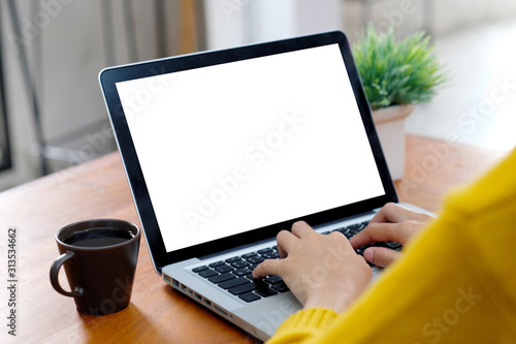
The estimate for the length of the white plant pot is 9.8 cm.
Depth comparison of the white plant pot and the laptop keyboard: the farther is the white plant pot.
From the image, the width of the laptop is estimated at 32.4 cm.
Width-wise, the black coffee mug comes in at 9.3 cm.
